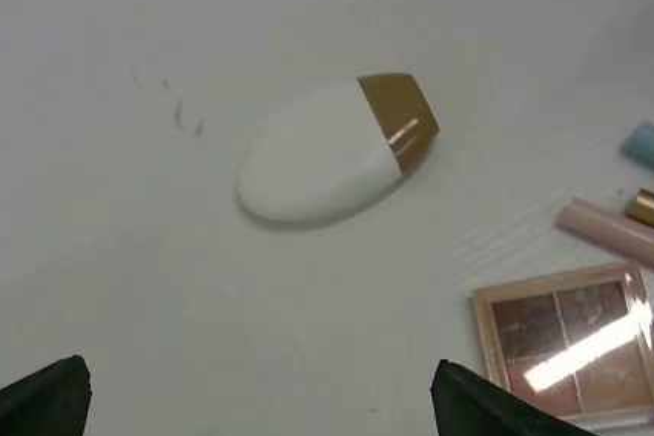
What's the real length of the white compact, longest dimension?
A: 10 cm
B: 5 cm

A

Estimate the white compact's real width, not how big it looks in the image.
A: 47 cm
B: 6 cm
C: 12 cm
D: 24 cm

B

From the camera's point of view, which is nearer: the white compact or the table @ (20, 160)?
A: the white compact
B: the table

A

